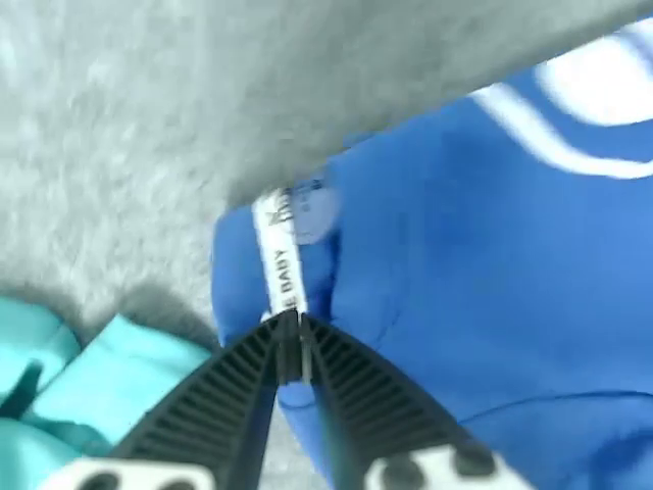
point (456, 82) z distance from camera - 153 millimetres
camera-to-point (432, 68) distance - 152 millimetres
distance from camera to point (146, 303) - 179 millimetres
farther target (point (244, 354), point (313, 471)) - point (313, 471)
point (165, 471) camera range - 74 millimetres
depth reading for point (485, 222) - 154 millimetres
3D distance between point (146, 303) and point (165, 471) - 115 millimetres
